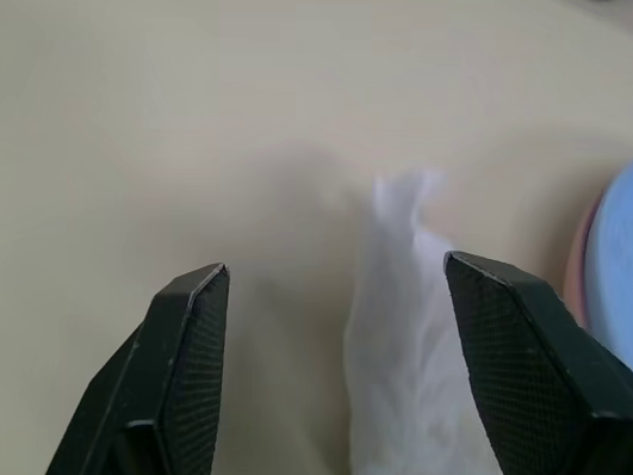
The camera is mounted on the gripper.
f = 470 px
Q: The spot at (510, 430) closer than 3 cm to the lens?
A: no
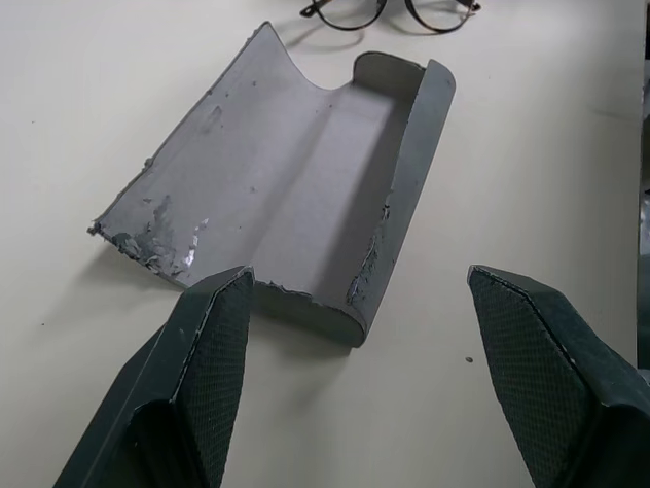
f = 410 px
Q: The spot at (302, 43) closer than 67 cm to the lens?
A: yes
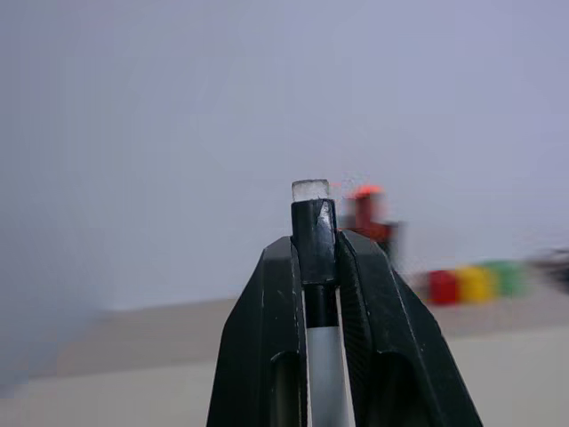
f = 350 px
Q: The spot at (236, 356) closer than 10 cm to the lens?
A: yes
